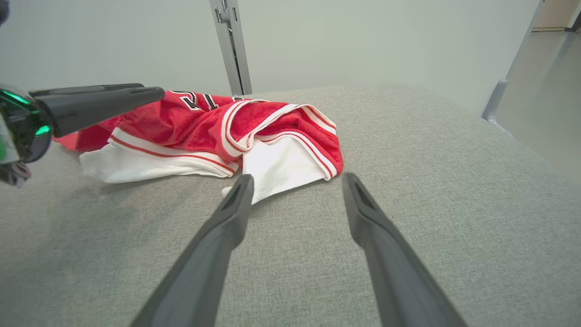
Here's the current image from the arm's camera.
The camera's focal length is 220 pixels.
Operator: Work out how far the spot at pixel <480, 37> is from the camera's viewpoint. Use inches.
Robot: 29.0
Operator: Please estimate how far the spot at pixel <314, 174> lies from the spot at pixel <310, 90>. Use inches.
Robot: 10.9
Operator: Judge whether the spot at pixel <96, 162> lies more than 15 inches away from the camera. Return a boolean.
Robot: False
Operator: Does the spot at pixel <310, 90> fall at a range of less than 40 inches from the camera? Return a boolean.
Robot: True
Operator: Distance of the spot at pixel <205, 173> from the lens in inches?
Robot: 10.0
Operator: Estimate depth: the spot at pixel <398, 190>. Use inches.
Robot: 9.1
Operator: How far would I have to move to get from the spot at pixel <96, 162> to the spot at pixel <480, 37> in a straight line in inches?
Robot: 42.8
Operator: How far off is the spot at pixel <314, 174> from whoever took this picture in inches?
Robot: 9.4
